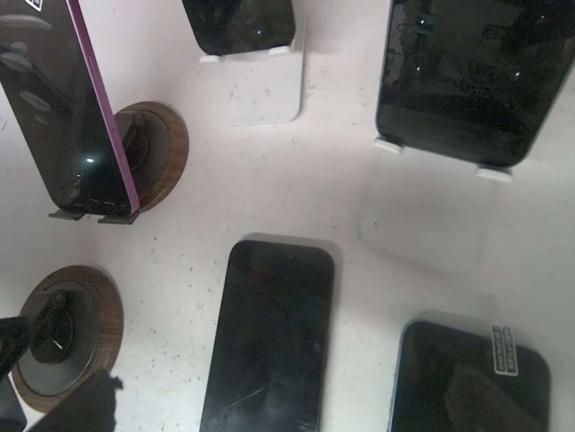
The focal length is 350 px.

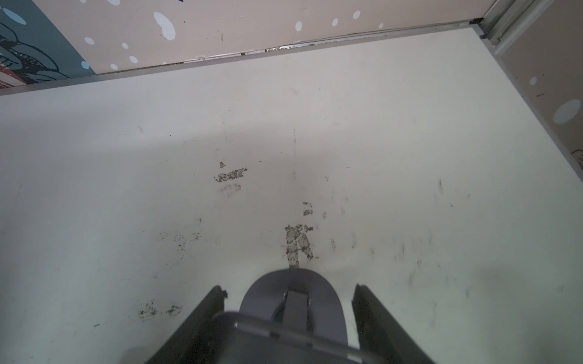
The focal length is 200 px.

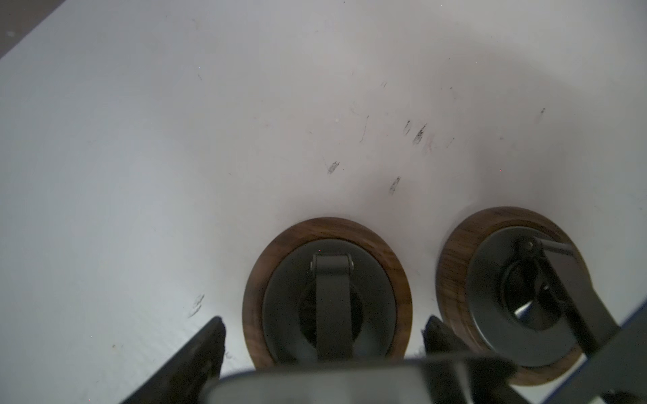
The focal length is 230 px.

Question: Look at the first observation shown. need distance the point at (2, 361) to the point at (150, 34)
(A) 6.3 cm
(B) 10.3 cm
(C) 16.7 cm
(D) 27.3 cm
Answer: (D) 27.3 cm

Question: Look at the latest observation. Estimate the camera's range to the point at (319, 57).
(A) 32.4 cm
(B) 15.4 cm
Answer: (B) 15.4 cm

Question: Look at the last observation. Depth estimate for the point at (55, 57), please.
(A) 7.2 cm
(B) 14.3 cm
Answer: (B) 14.3 cm

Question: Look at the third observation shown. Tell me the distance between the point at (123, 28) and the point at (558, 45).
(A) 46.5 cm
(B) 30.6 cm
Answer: (B) 30.6 cm

